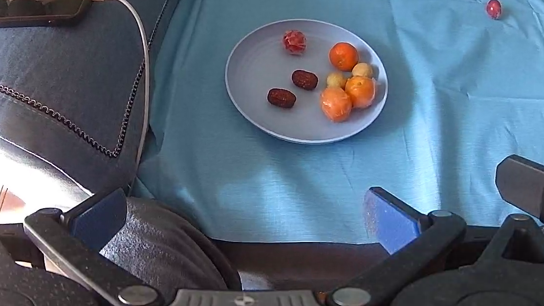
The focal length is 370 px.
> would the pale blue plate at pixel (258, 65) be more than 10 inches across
no
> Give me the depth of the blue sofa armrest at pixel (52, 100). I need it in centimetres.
28.6
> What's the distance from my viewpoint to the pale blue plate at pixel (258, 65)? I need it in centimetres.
46.2
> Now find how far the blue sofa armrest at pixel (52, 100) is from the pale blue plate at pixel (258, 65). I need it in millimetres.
259
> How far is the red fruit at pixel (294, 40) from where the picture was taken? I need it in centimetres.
46.8
